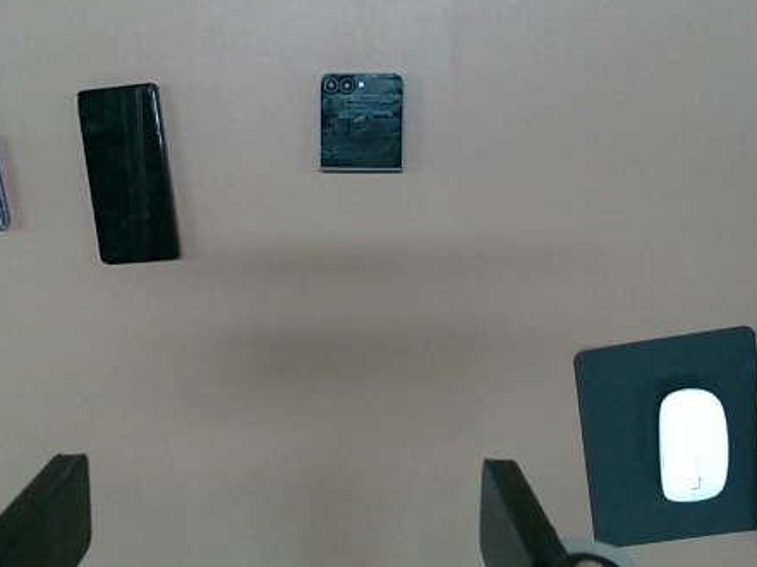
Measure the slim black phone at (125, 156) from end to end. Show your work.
True span ≈ 15.4 cm
Edge pixels: (116, 87), (140, 261)
Span in the image = √((140 - 116)² + (261 - 87)²) = 176 px
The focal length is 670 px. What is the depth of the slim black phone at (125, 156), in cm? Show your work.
Depth = focal length × true span / span in the image = 670 × 15.4 / 176 = 58.6 cm
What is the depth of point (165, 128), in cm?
58.5
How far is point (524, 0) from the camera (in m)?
0.549
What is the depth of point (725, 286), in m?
0.586
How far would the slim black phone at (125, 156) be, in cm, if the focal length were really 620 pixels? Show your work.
Depth = focal length × true span / span in the image = 620 × 15.4 / 176 = 54.2 cm
